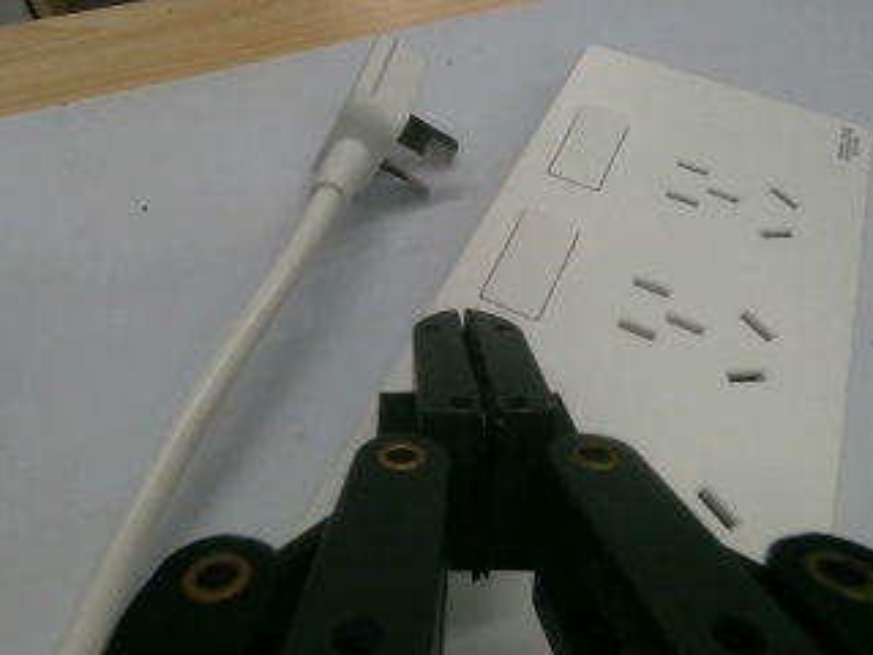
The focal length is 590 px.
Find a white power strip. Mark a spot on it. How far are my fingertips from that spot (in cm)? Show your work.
Where the fingertips would meet: pixel (452, 367), depth ≈ 11.4 cm
White power strip: pixel (664, 249), depth ≈ 13.9 cm
Ahead = object depth - fingertip depth = 13.9 - 11.4 = 2.5 cm
Right of the fingertips ≈ 5.2 cm
Down from the fingertips ≈ -2.6 cm
Total distance = sqrt(ahead^2 + right^2 + down^2) = sqrt(2.5^2 + 5.2^2 + (-2.6)^2) = 6.3 cm
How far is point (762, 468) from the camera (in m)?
0.111
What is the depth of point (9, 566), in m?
0.122
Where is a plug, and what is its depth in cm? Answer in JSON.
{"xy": [377, 124], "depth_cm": 15.5}
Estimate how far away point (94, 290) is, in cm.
16.0
